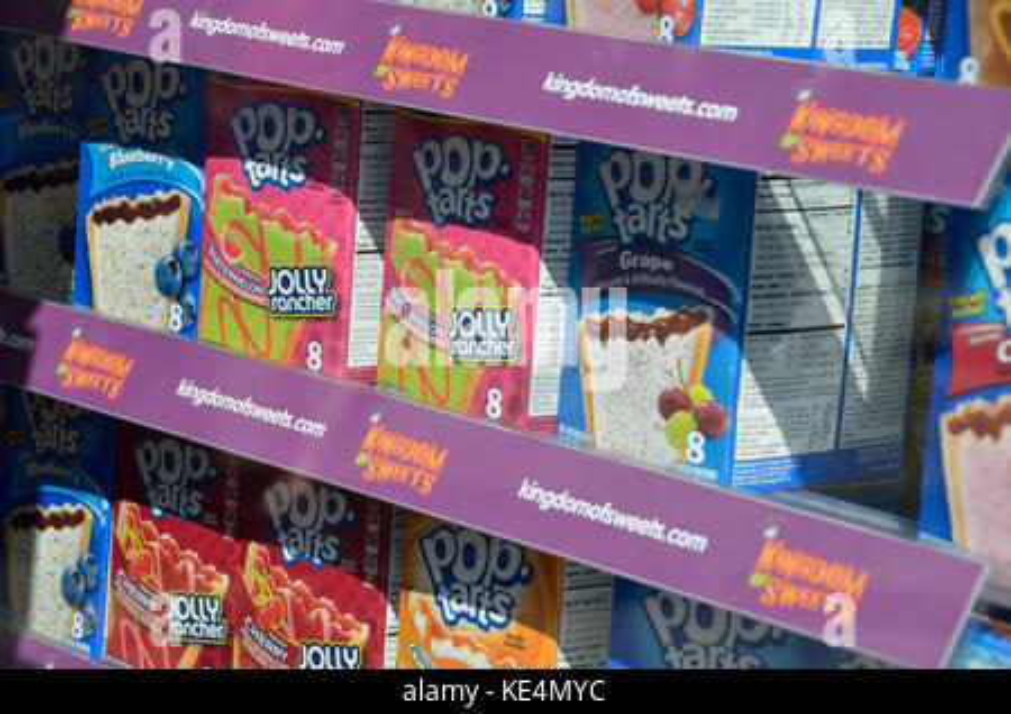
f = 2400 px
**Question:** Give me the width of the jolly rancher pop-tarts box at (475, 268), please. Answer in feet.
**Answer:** The jolly rancher pop-tarts box at (475, 268): about 0.4 ft.

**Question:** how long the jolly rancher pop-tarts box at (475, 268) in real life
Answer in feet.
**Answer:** 0.6 ft end to end.

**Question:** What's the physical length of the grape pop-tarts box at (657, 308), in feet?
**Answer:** I'd put the grape pop-tarts box at (657, 308) at 0.6 ft.

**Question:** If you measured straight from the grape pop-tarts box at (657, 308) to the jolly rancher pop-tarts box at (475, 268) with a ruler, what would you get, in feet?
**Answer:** It comes to 0.5 ft.

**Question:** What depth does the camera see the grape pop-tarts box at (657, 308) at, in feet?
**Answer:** It's 4.7 ft away.

